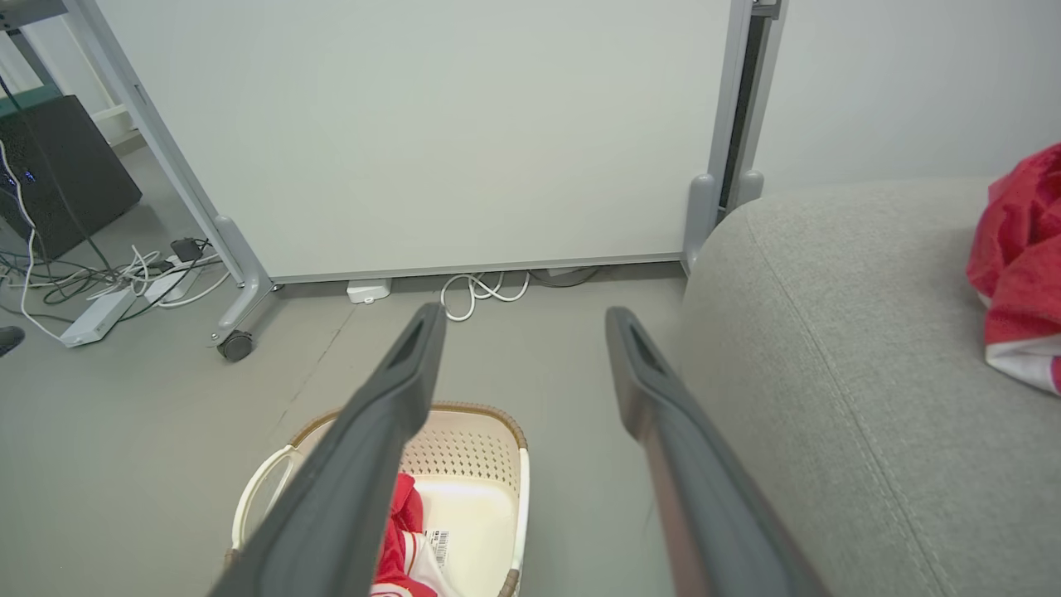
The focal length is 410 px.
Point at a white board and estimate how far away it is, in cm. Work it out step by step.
Position in the image: (418, 133)
Edges: (175, 138), (710, 138)
Apparent size = 710 - 175 = 535 px
Actual size ≈ 95.7 cm
Depth = focal length × actual size / apparent size = 410 × 95.7 / 535 = 73.3 cm
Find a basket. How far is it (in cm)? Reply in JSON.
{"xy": [466, 458], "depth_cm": 54.5}
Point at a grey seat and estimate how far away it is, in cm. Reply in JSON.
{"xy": [897, 444], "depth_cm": 20.9}
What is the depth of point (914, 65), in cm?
56.0
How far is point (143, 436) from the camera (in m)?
0.705
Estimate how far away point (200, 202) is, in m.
0.812
